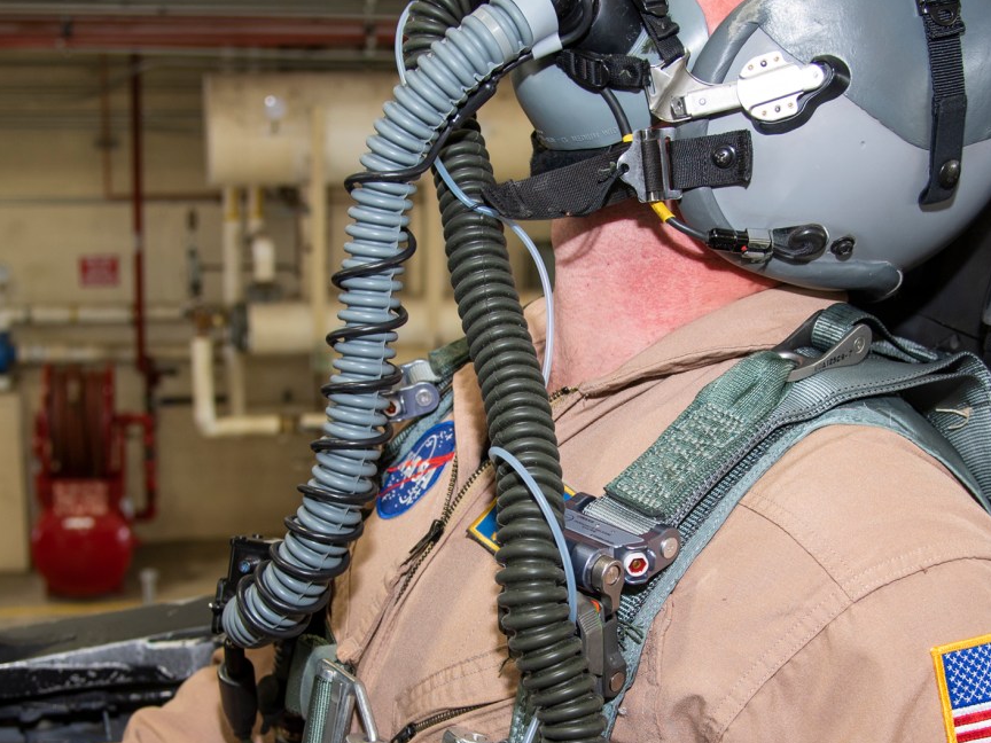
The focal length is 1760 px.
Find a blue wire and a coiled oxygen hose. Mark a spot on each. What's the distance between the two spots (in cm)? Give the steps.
Blue wire: at (548, 522), depth ≈ 89.4 cm
Coiled oxygen hose: at (512, 423), depth ≈ 92.9 cm
Offset across the image ≈ 5.4 cm
Depth offset = 92.9 − 89.4 = 3.5 cm
Straight-line distance = √(offset across the image² + depth offset²) = √(5.4² + 3.5²) = 6.4 cm
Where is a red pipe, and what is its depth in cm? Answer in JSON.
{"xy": [119, 31], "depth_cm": 328.1}
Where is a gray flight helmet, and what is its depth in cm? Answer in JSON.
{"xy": [873, 55], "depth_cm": 97.9}
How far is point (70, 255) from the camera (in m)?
3.964
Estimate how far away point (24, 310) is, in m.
3.884
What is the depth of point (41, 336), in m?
3.959
